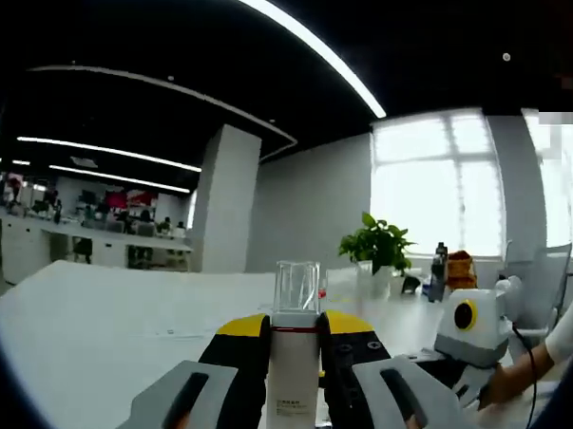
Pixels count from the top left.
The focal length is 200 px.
Input: the depth at the potted plant at (377, 244)? (in inches) Just the number.
Output: 33.2
Input: Does the spot at pixel (262, 174) appear deeper in the image than the dark bottle at (439, 270)? (Y/N)
Output: Y
Input: What's the distance from my viewpoint to the white bottle at (294, 372)? (in inches) Just the number.
Output: 3.4
